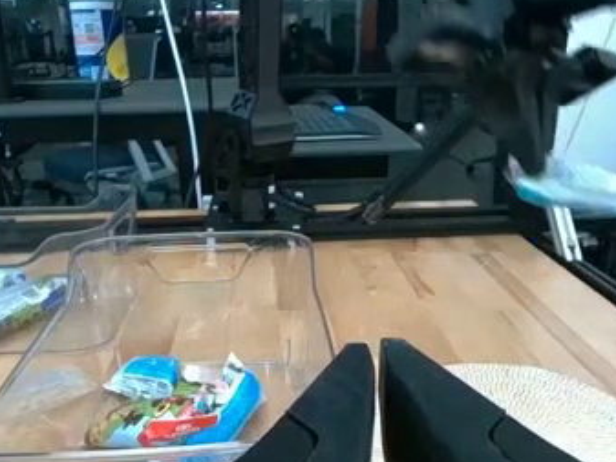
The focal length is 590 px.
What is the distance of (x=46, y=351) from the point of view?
349mm

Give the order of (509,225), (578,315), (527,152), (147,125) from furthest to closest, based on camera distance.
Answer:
(147,125) → (509,225) → (578,315) → (527,152)

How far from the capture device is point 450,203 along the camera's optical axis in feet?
2.84

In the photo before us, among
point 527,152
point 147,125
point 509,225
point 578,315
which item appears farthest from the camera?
point 147,125

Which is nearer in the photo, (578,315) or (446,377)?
(446,377)

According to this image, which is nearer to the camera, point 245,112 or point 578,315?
point 578,315

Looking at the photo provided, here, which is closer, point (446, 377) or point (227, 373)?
point (446, 377)

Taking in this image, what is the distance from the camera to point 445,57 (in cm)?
39.1

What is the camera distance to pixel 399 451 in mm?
87

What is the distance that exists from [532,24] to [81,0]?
119.7cm

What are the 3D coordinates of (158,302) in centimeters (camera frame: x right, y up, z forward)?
(-14.1, -6.8, 55.4)

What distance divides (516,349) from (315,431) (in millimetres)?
460

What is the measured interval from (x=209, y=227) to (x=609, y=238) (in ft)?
1.76

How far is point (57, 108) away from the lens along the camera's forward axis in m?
1.06

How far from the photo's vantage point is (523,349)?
19.18 inches

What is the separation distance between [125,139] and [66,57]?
0.39 m

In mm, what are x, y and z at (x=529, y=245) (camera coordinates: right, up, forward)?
(281, -19, 751)

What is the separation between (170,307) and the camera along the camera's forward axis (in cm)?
55.0

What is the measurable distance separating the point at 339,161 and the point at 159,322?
2.029ft

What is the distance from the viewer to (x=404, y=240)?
77.4 centimetres

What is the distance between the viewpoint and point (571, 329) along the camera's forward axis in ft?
1.71

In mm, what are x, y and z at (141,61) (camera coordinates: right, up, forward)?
(-384, 391, 1390)

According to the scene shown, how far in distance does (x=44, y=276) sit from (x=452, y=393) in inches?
20.49
